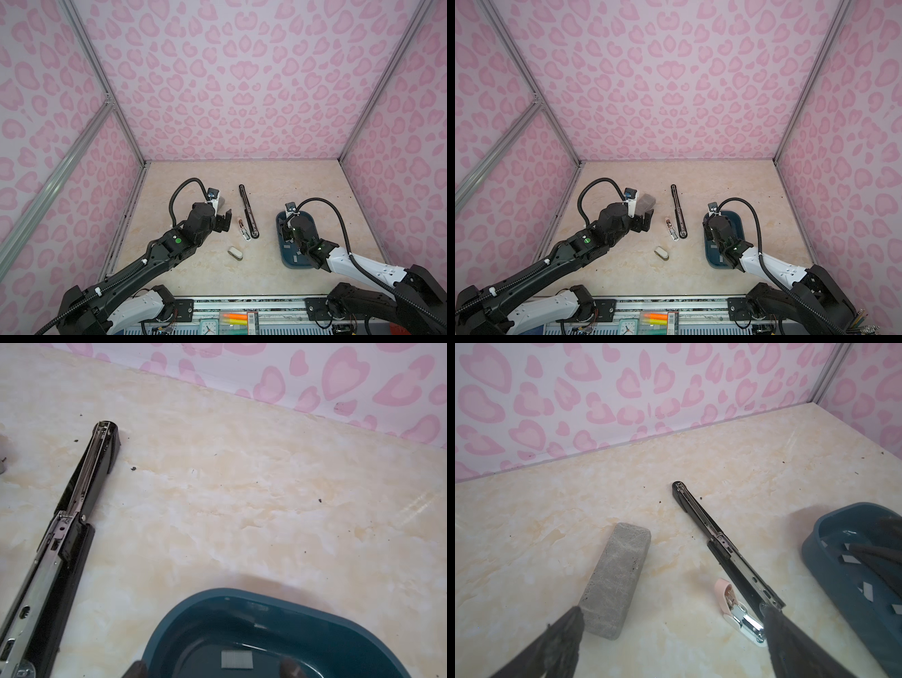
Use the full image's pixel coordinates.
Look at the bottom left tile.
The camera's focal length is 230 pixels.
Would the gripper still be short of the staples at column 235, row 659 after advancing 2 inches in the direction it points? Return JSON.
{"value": true}
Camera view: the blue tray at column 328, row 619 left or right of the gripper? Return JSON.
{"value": "right"}
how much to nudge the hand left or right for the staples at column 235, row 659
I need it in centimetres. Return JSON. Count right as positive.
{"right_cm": 2}
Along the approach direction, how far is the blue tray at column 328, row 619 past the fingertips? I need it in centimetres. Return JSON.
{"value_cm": 5}
